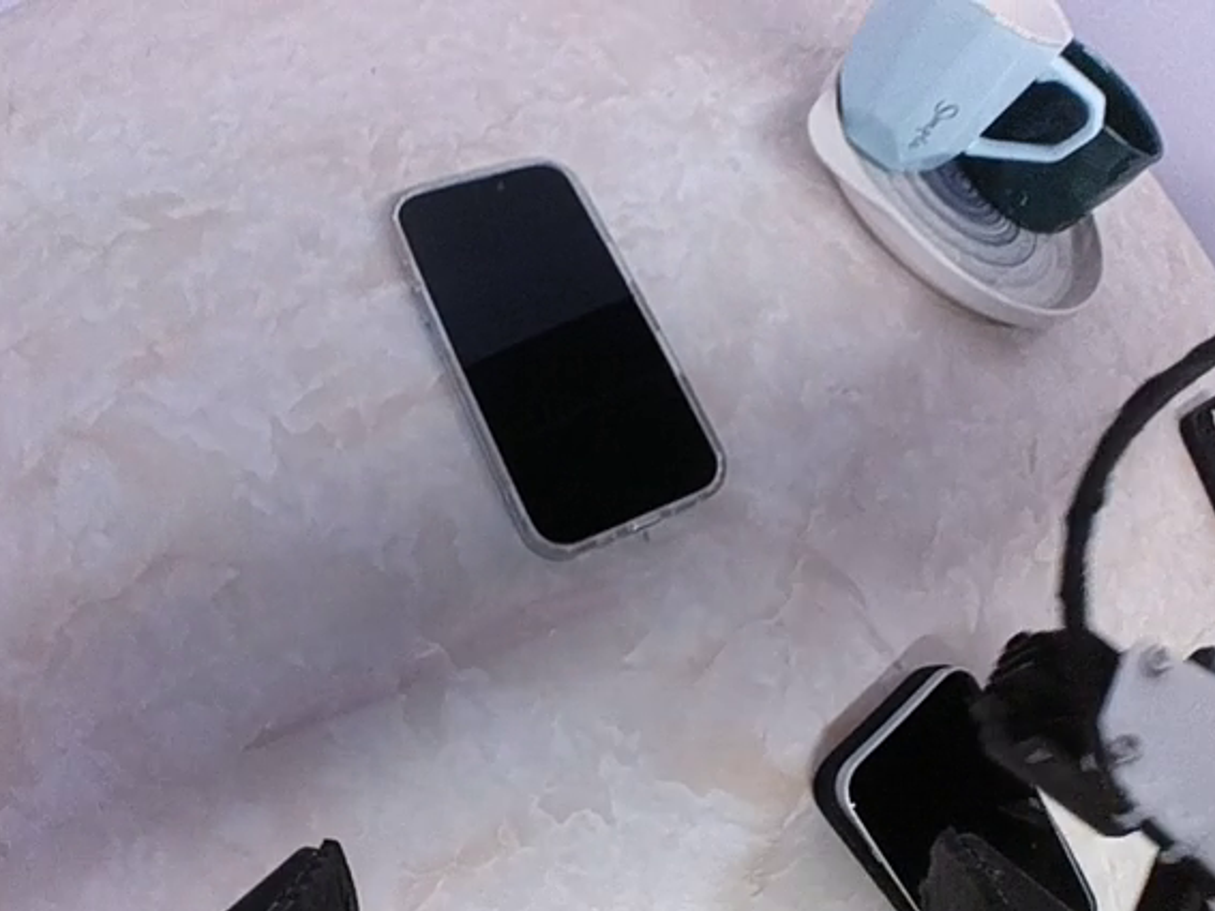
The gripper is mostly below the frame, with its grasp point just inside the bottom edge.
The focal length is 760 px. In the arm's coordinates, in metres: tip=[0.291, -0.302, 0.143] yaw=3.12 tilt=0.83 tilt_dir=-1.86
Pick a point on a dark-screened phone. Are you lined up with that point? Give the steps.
Dark-screened phone: pixel (558, 354)
Where the gripper would land if lowered straight down: (514, 824)
Offset right in the image ≈ 0.011 m
Offset up in the image ≈ 0.155 m
Image right, in the arm's axes = (cos(yaw), sin(yaw)) = (cos(3.12), sin(3.12)) = (-1.000, 0.022)
Image up, in the arm's axes = (-sin(yaw), cos(yaw)) = (-0.022, -1.000)
Move = offset right × image right + offset up × image up = 0.011 × (-1.000, 0.022) + 0.155 × (-0.022, -1.000) = (-0.014, -0.155) m
Target = tip + move = (0.291, -0.302) + (-0.014, -0.155) = (0.277, -0.457) m
Length of the move = √((-0.014)² + (-0.155)²) = 0.156 m
Lined up (within 0.02 m)? 0.156 ≥ 0.02, so no
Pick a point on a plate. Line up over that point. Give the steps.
Plate: pixel (969, 247)
Where the gripper would land if lowered straight down: (514, 824)
Offset right in the image ≈ 0.215 m
Offset up in the image ≈ 0.251 m
Image right, in the arm's axes = (cos(yaw), sin(yaw)) = (cos(3.12), sin(3.12)) = (-1.000, 0.022)
Image up, in the arm's axes = (-sin(yaw), cos(yaw)) = (-0.022, -1.000)
Move = offset right × image right + offset up × image up = 0.215 × (-1.000, 0.022) + 0.251 × (-0.022, -1.000) = (-0.221, -0.246) m
Target = tip + move = (0.291, -0.302) + (-0.221, -0.246) = (0.070, -0.548) m
Length of the move = √((-0.221)² + (-0.246)²) = 0.331 m
Lined up before moving (within 0.02 m)? 0.331 ≥ 0.02, so no
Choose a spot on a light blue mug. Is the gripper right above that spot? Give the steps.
Light blue mug: pixel (937, 76)
Where the gripper would land if lowered straight down: (514, 824)
Offset right in the image ≈ 0.154 m
Offset up in the image ≈ 0.277 m
Image right, in the arm's axes = (cos(yaw), sin(yaw)) = (cos(3.12), sin(3.12)) = (-1.000, 0.022)
Image up, in the arm's axes = (-sin(yaw), cos(yaw)) = (-0.022, -1.000)
Move = offset right × image right + offset up × image up = 0.154 × (-1.000, 0.022) + 0.277 × (-0.022, -1.000) = (-0.160, -0.274) m
Target = tip + move = (0.291, -0.302) + (-0.160, -0.274) = (0.131, -0.576) m
Length of the move = √((-0.160)² + (-0.274)²) = 0.317 m
Lined up (within 0.02 m)? 0.317 ≥ 0.02, so no
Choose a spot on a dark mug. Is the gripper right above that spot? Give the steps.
Dark mug: pixel (1068, 168)
Where the gripper would land if lowered straight down: (514, 824)
Offset right in the image ≈ 0.245 m
Offset up in the image ≈ 0.271 m
Image right, in the arm's axes = (cos(yaw), sin(yaw)) = (cos(3.12), sin(3.12)) = (-1.000, 0.022)
Image up, in the arm's axes = (-sin(yaw), cos(yaw)) = (-0.022, -1.000)
Move = offset right × image right + offset up × image up = 0.245 × (-1.000, 0.022) + 0.271 × (-0.022, -1.000) = (-0.251, -0.266) m
Target = tip + move = (0.291, -0.302) + (-0.251, -0.266) = (0.040, -0.568) m
Length of the move = √((-0.251)² + (-0.266)²) = 0.366 m
Lined up (within 0.02 m)? 0.366 ≥ 0.02, so no
